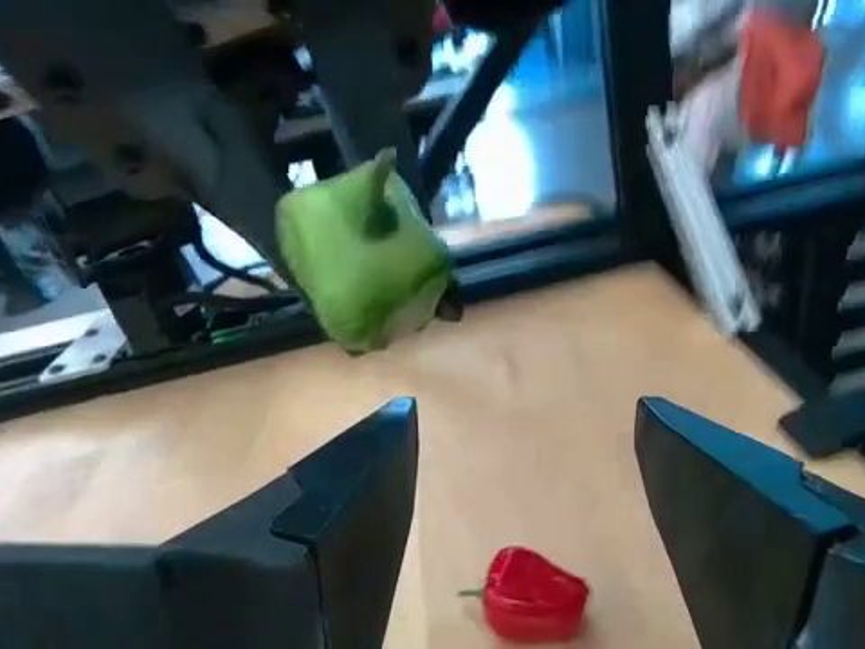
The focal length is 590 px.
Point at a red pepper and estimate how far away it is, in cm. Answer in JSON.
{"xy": [534, 595], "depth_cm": 19.3}
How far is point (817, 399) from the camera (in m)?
0.269
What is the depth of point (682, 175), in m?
0.361
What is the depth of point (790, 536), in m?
0.066
